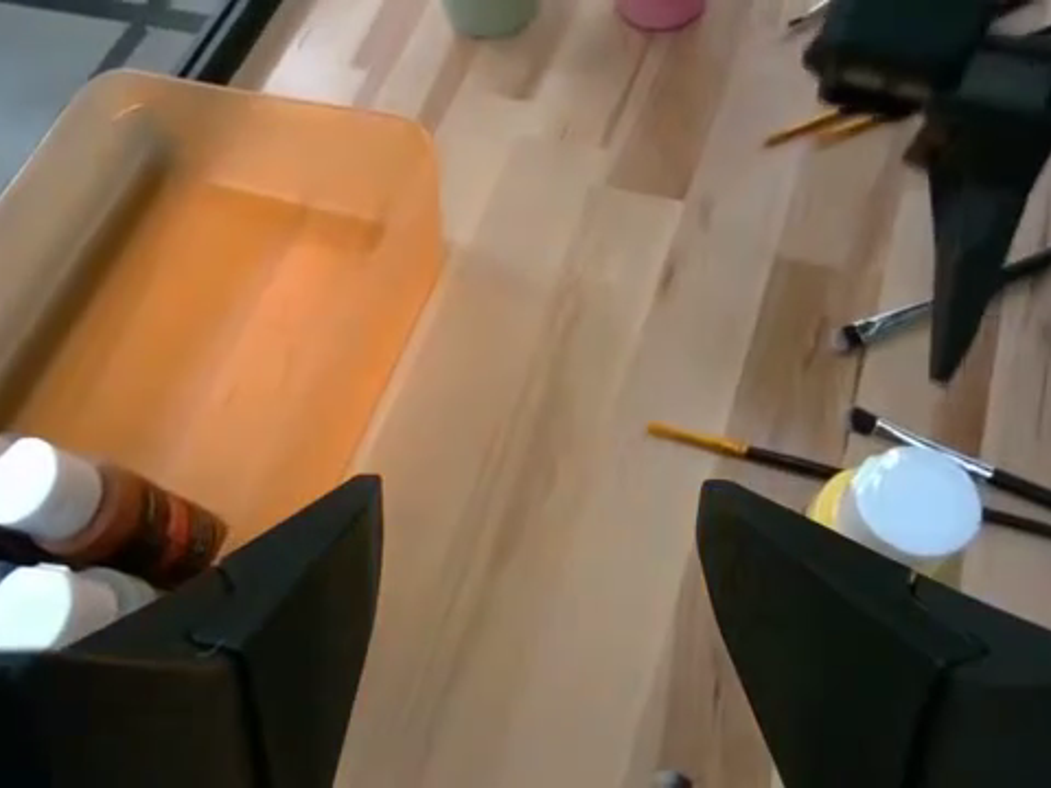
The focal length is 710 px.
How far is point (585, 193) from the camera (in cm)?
33.9
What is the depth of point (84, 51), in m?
1.869
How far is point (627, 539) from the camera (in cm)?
26.9
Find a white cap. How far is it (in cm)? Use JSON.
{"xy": [38, 489], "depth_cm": 20.7}
